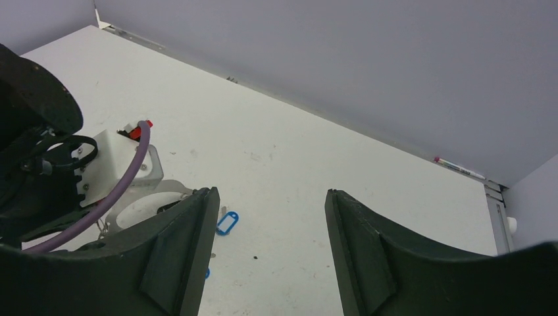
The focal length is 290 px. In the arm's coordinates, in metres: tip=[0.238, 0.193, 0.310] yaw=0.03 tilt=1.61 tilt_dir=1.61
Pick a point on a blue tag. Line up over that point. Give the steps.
Blue tag: at (229, 220)
Going straight down, the gripper lands: below the picture
Gap right in the picture ≈ -0.019 m
Gap up in the picture ≈ 0.160 m
Picture right, in the arm's axes = (cos(yaw), sin(yaw)) = (cos(0.03), sin(0.03)) = (1.000, 0.030)
Picture up, in the arm's axes = (-sin(yaw), cos(yaw)) = (-0.030, 1.000)
Move = gap right · picture right + gap up · picture up = -0.019 · (1.000, 0.030) + 0.160 · (-0.030, 1.000) = (-0.024, 0.159) m
New position = tip + move = (0.238, 0.193) + (-0.024, 0.159) = (0.214, 0.352) m
Length of the move = √((-0.024)² + 0.159²) = 0.161 m
Lined up to begin with (within 0.02 m)? 0.161 ≥ 0.02, so no
